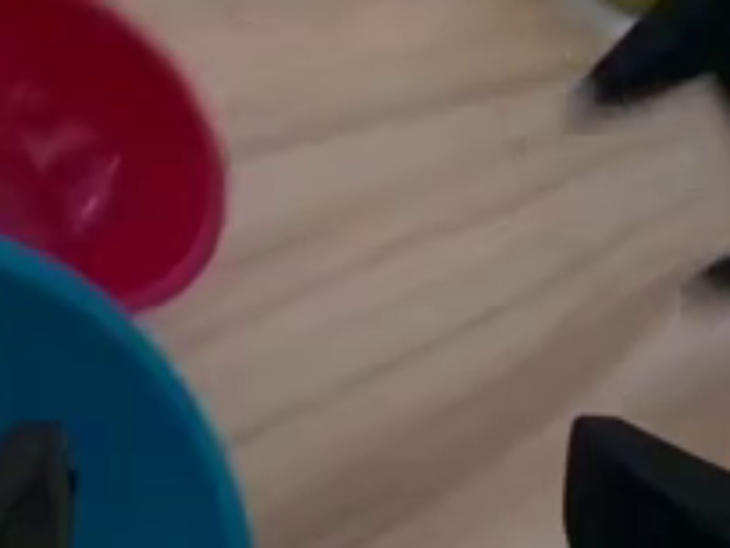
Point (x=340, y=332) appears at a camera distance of 43.0 cm.
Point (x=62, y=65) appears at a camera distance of 35.3 cm.
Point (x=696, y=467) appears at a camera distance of 9.7 cm.
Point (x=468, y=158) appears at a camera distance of 53.6 cm.
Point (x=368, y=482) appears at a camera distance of 40.5 cm.
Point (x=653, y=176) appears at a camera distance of 64.1 cm.
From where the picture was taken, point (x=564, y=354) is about 51.5 cm away.
